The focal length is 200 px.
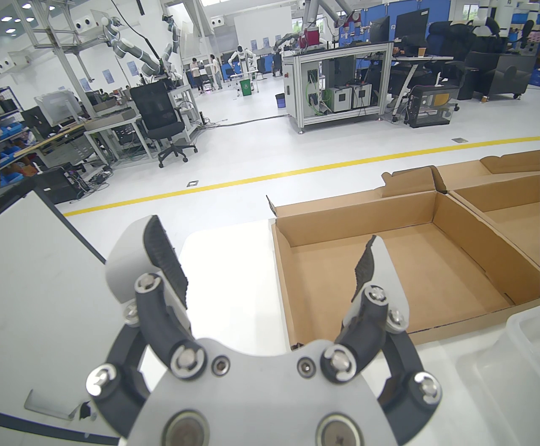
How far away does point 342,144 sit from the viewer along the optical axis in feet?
7.86

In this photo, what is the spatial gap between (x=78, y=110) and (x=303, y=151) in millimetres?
3778

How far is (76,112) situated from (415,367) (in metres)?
4.76

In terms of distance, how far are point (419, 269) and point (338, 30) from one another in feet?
12.81

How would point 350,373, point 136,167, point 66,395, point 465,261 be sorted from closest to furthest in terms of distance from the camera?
point 350,373, point 465,261, point 66,395, point 136,167

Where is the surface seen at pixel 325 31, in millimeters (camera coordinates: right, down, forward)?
(1061, -3353, 3261)

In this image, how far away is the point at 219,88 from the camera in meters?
5.82

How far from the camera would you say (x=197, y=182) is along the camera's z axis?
7.563 feet

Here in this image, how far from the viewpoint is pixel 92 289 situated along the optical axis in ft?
1.60

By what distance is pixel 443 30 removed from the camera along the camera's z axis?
2451 mm

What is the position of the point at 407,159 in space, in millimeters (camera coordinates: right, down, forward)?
(1413, -651, 1916)

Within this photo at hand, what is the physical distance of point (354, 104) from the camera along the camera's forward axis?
273.0 centimetres

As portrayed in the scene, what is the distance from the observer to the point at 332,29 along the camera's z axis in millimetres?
3205

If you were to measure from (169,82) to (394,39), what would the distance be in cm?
326.3

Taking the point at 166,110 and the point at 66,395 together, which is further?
the point at 166,110

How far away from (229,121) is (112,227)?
9.933ft

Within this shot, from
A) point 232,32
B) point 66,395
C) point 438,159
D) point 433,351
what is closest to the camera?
point 433,351

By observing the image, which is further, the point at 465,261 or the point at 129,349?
the point at 465,261

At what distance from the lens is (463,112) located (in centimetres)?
258.9

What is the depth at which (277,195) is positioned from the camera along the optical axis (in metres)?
1.84

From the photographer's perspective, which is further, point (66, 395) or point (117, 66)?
point (117, 66)

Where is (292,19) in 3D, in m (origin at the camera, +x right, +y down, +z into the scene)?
(0.659, -4.737, 4.327)

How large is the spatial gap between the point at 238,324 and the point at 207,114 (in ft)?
16.52
